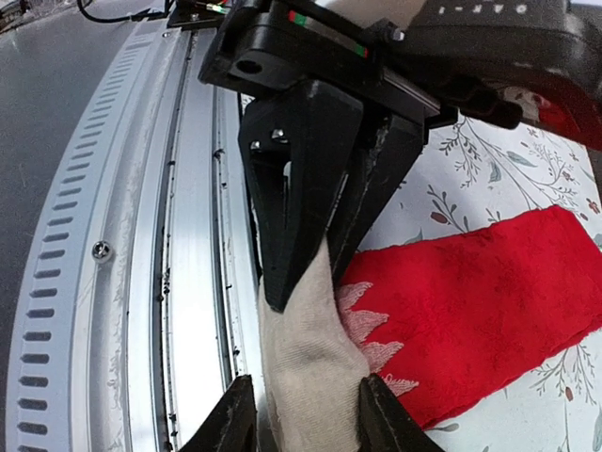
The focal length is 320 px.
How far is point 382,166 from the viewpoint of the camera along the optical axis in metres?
0.11

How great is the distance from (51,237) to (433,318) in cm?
19.5

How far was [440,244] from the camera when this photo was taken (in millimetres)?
145

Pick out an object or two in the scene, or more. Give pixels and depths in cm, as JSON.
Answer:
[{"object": "cuff", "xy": [309, 366], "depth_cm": 9.2}]

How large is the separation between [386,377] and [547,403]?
9.6 centimetres

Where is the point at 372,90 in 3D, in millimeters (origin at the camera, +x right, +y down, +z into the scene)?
(23, -43, 96)

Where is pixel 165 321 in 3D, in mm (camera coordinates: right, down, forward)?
(-59, 42, 125)

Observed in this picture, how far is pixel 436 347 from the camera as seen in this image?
0.11m

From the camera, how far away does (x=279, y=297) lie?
0.11 m

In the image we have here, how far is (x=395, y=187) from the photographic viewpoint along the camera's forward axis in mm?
111

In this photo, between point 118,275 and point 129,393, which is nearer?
point 129,393

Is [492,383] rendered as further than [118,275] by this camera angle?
No

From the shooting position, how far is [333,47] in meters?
0.09

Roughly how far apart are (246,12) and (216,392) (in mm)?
132

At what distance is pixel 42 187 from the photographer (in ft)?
0.52

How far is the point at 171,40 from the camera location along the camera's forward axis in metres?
0.29

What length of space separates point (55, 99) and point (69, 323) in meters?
0.23

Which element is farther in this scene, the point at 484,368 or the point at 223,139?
the point at 223,139
